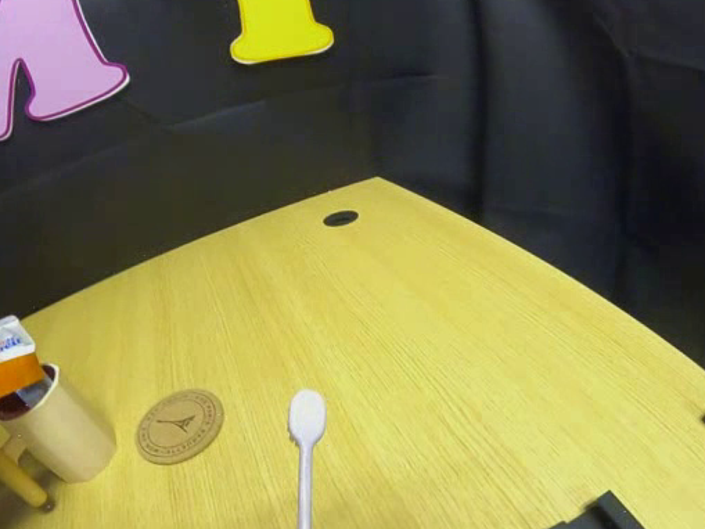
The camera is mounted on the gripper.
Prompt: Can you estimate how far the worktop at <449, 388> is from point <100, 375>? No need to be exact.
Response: Measured point to point, point <100, 375> and the worktop at <449, 388> are 16 inches apart.

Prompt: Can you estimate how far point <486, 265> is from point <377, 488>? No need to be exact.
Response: Measured point to point, point <377, 488> and point <486, 265> are 13 inches apart.

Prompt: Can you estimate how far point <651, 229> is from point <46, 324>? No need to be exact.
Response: Measured point to point, point <46, 324> and point <651, 229> are 39 inches apart.

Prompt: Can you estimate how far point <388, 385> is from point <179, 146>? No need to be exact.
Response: Measured point to point, point <179, 146> and point <388, 385> are 21 inches apart.

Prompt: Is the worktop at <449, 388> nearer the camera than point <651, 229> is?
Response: Yes.

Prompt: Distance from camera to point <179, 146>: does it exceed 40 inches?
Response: No.

